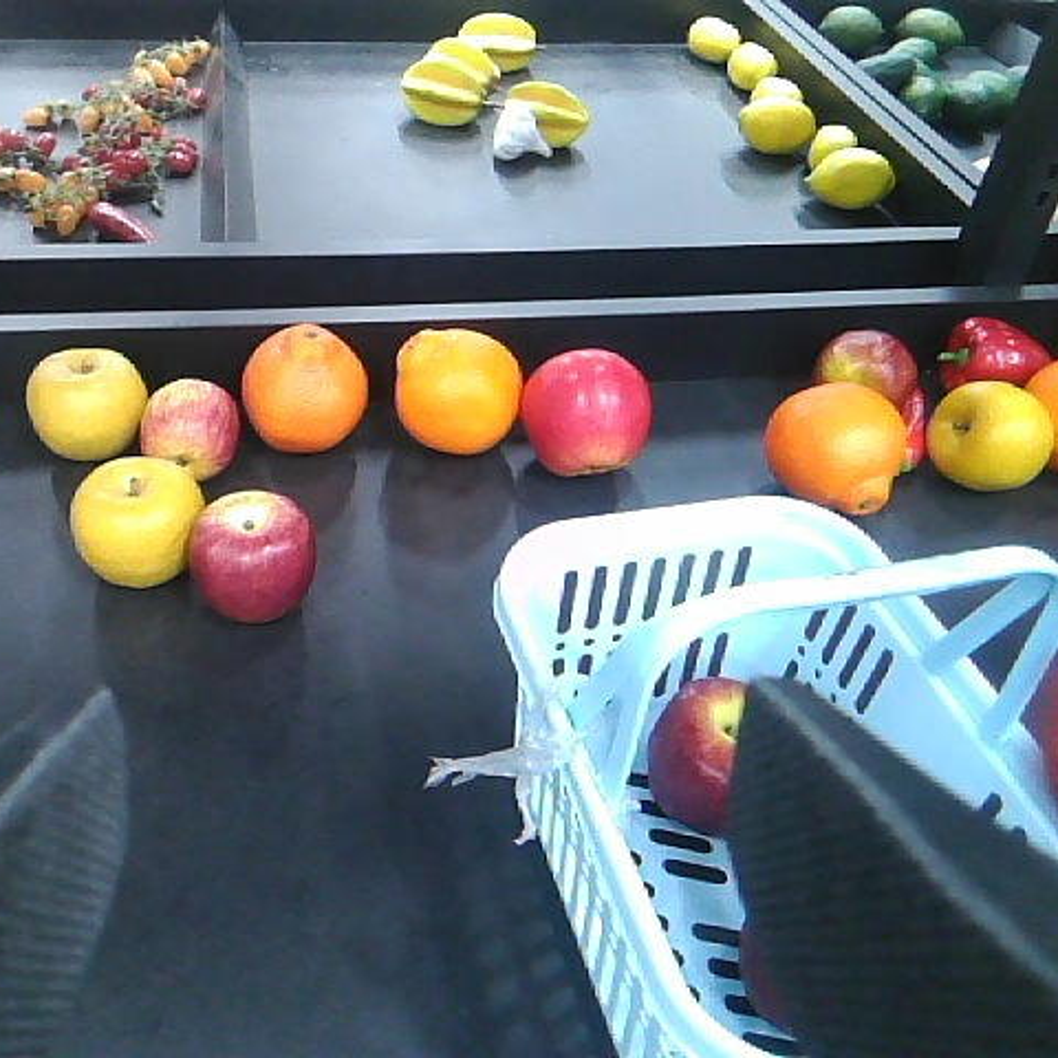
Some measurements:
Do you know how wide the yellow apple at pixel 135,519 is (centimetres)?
7.4 centimetres
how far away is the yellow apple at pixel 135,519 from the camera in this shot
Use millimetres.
658 millimetres
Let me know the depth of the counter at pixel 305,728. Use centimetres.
61.8 centimetres
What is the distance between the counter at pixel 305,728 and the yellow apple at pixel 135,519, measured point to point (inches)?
6.5 inches
